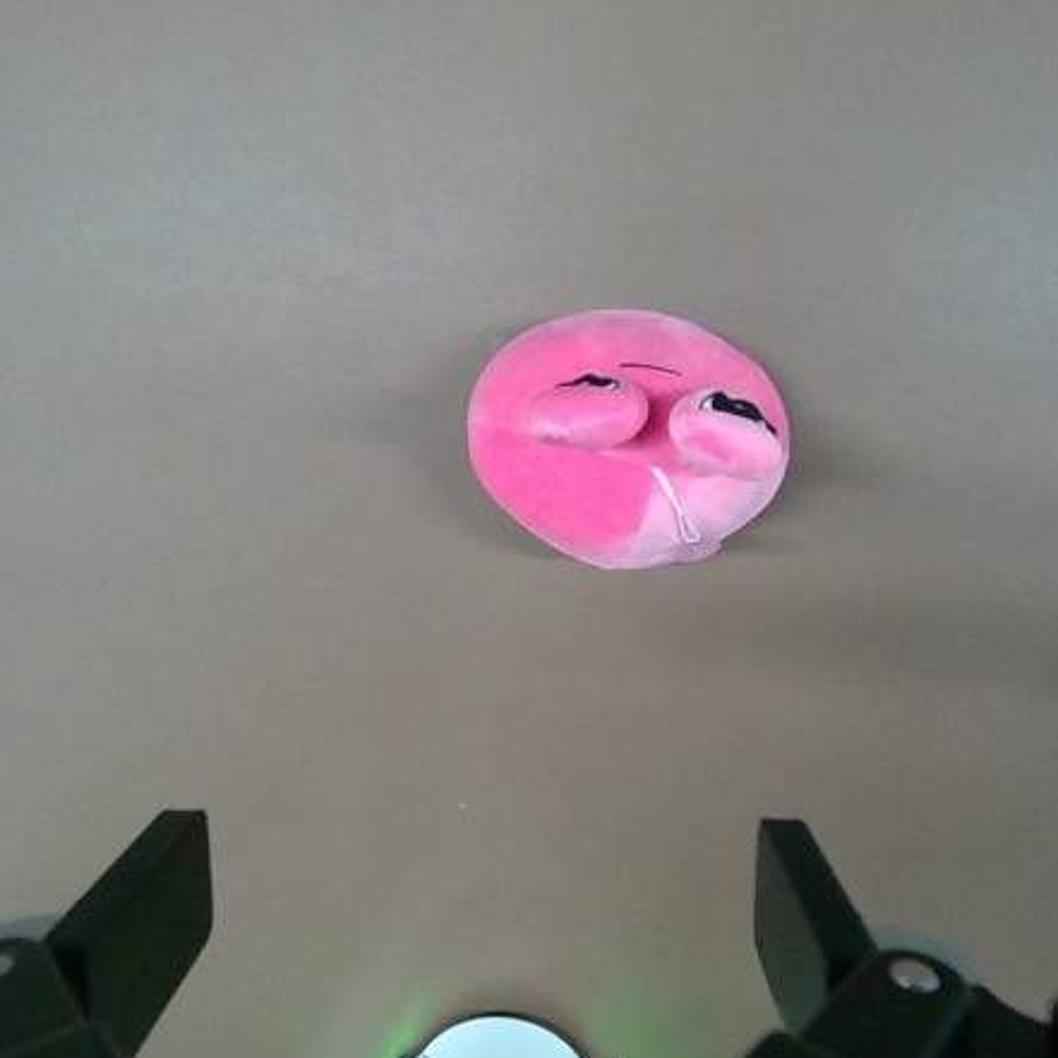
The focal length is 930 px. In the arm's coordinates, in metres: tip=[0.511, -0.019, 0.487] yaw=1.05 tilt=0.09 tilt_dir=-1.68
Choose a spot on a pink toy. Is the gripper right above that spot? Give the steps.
Pink toy: pixel (627, 433)
Spot straight below the gripper: (579, 551)
Error right in the picture ≈ 0.027 m
Error up in the picture ≈ 0.070 m
Picture right, in the arm's axes = (cos(yaw), sin(yaw)) = (cos(1.05), sin(1.05)) = (0.498, 0.867)
Picture up, in the arm's axes = (-sin(yaw), cos(yaw)) = (-0.867, 0.498)
Move = error right · picture right + error up · picture up = 0.027 · (0.498, 0.867) + 0.070 · (-0.867, 0.498) = (-0.047, 0.058) m
New position = tip + move = (0.511, -0.019) + (-0.047, 0.058) = (0.464, 0.039) m
Length of the move = √((-0.047)² + 0.058²) = 0.075 m
Lined up (within 0.02 m)? 0.075 ≥ 0.02, so no
